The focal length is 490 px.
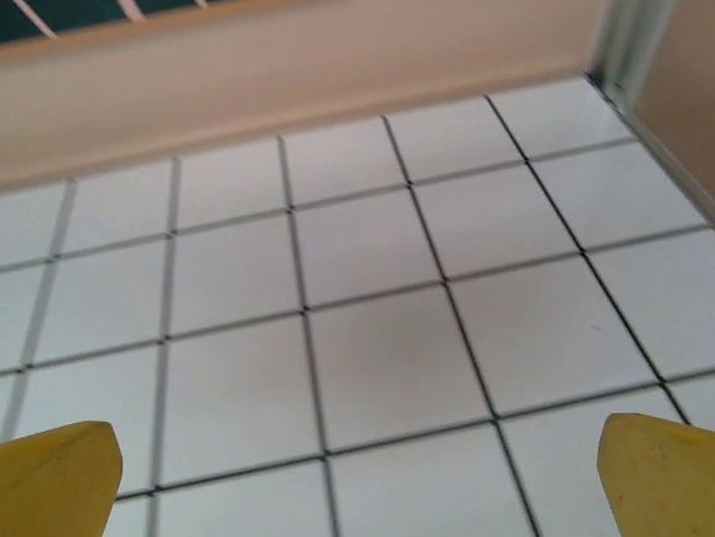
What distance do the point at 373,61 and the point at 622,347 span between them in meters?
0.327

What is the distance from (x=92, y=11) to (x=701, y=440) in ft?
1.537

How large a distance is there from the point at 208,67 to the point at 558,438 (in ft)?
1.324

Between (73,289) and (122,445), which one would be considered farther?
(73,289)

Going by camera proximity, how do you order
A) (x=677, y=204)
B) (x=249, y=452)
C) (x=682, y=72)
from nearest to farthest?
(x=249, y=452)
(x=677, y=204)
(x=682, y=72)

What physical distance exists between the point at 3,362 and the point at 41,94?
0.792 ft

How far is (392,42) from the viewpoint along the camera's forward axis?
1.479ft

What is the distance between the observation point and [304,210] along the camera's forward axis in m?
0.398

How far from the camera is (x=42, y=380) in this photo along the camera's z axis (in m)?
0.326

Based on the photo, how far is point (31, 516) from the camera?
6.9 centimetres

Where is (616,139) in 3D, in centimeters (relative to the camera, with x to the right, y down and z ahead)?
(21.7, -10.8, 41.1)

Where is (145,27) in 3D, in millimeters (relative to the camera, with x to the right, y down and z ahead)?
(-177, -201, 400)

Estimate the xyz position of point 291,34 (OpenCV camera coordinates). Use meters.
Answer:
(-0.058, -0.207, 0.428)

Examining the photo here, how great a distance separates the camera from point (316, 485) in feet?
0.885

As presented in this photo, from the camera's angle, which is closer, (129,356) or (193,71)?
(129,356)

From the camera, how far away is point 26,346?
13.54 inches

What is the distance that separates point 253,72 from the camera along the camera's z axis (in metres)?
0.448

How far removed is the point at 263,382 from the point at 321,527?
9.3 centimetres

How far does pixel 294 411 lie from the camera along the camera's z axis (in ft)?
0.974

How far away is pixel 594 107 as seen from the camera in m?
0.439

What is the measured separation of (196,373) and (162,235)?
0.136 meters

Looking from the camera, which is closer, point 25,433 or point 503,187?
point 25,433

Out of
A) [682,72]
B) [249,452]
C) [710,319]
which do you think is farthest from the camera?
[682,72]
